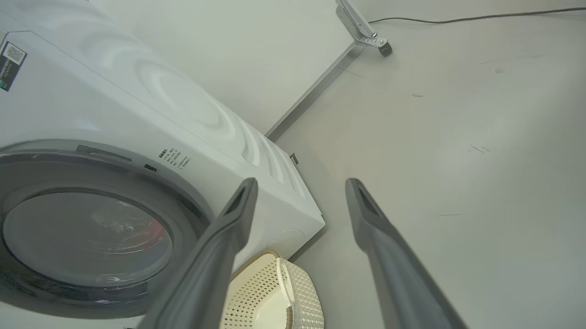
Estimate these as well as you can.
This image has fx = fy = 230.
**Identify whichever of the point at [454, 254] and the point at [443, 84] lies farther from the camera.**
the point at [443, 84]

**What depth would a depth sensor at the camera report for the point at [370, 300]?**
17.6 in

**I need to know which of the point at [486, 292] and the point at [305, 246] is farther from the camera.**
the point at [305, 246]

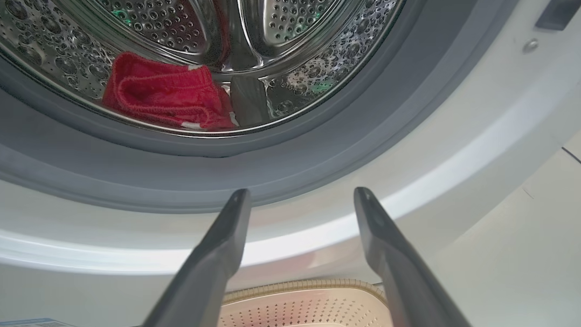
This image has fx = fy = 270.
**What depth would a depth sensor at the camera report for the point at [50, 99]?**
6.9 in

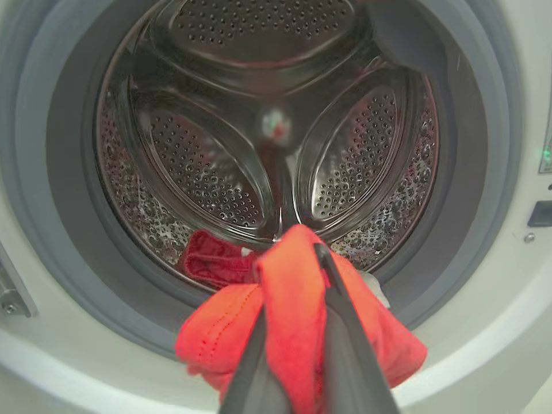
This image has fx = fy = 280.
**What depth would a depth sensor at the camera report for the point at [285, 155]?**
19.5 in

